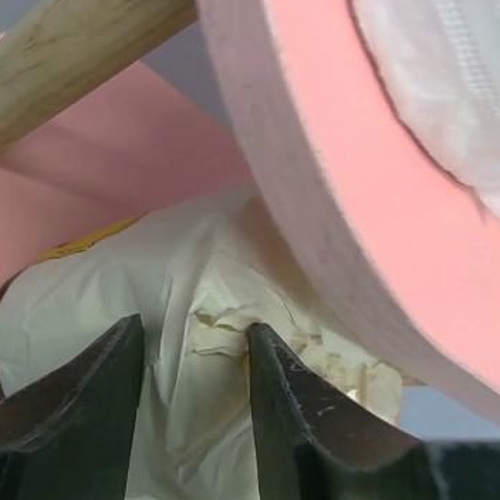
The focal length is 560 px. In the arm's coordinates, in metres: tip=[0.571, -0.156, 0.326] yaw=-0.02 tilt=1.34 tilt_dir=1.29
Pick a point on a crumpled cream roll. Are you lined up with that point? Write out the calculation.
Crumpled cream roll: at (70, 297)
Where the gripper would land if lowered straight down: (194, 332)
Offset right in the image: about -0.006 m
Offset up in the image: about 0.018 m
Image right, in the arm's axes = (cos(yaw), sin(yaw)) = (cos(-0.02), sin(-0.02)) = (1.000, -0.020)
Image up, in the arm's axes = (-sin(yaw), cos(yaw)) = (0.020, 1.000)
Move = offset right * image right + offset up * image up = -0.006 * (1.000, -0.020) + 0.018 * (0.020, 1.000) = (-0.006, 0.018) m
Target = tip + move = (0.571, -0.156) + (-0.006, 0.018) = (0.565, -0.138) m
Length of the move = sqrt((-0.006)^2 + 0.018^2) = 0.019 m
Lined up (within 0.02 m)? 0.019 < 0.02, so yes
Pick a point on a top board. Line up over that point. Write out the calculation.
Top board: at (446, 249)
Where the gripper would land if lowered straight down: (194, 332)
Offset right in the image: about 0.026 m
Offset up in the image: about 0.016 m
Image right, in the arm's axes = (cos(yaw), sin(yaw)) = (cos(-0.02), sin(-0.02)) = (1.000, -0.020)
Image up, in the arm's axes = (-sin(yaw), cos(yaw)) = (0.020, 1.000)
Move = offset right * image right + offset up * image up = 0.026 * (1.000, -0.020) + 0.016 * (0.020, 1.000) = (0.026, 0.015) m
Target = tip + move = (0.571, -0.156) + (0.026, 0.015) = (0.597, -0.141) m
Length of the move = sqrt(0.026^2 + 0.015^2) = 0.030 m
Lined up before the move (within 0.02 m)? 0.030 >= 0.02, so no
